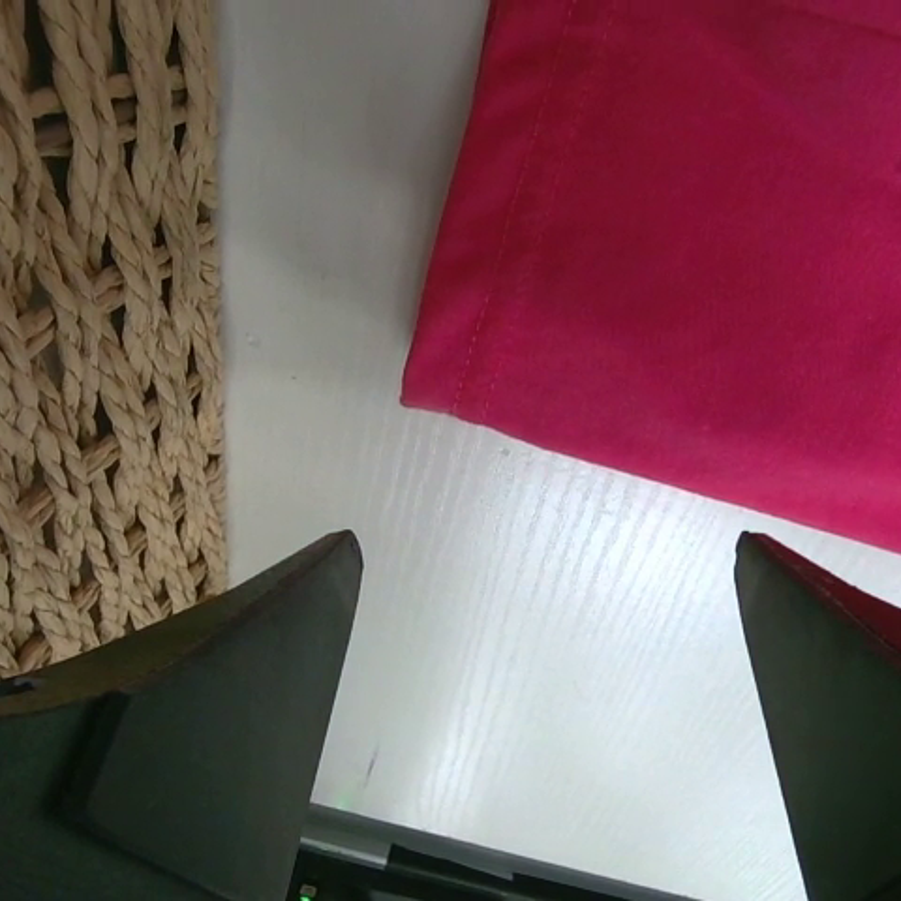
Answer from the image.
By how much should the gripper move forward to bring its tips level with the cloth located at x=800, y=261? That'd be 4.4 cm.
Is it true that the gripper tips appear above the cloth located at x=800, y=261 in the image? No.
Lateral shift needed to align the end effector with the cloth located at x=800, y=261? 5.7 cm right, approximately.
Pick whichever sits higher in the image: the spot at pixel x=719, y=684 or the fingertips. The fingertips are higher in the image.
